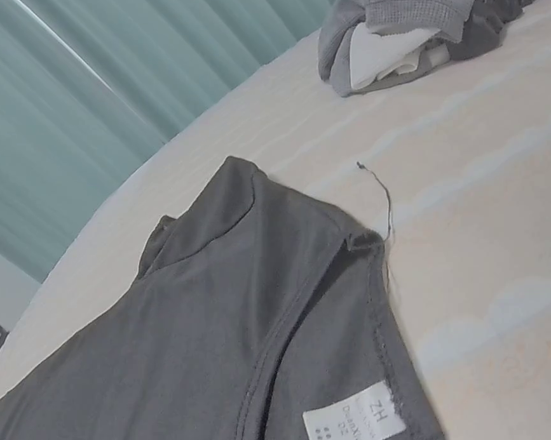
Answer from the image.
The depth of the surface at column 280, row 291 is 17.2 centimetres.
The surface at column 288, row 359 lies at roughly 13.8 centimetres from the camera.
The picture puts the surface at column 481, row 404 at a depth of 8.3 centimetres.
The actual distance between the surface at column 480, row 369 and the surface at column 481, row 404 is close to 1.2 centimetres.
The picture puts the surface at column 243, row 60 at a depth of 145.2 centimetres.
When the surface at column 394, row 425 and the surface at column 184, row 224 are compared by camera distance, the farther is the surface at column 184, row 224.
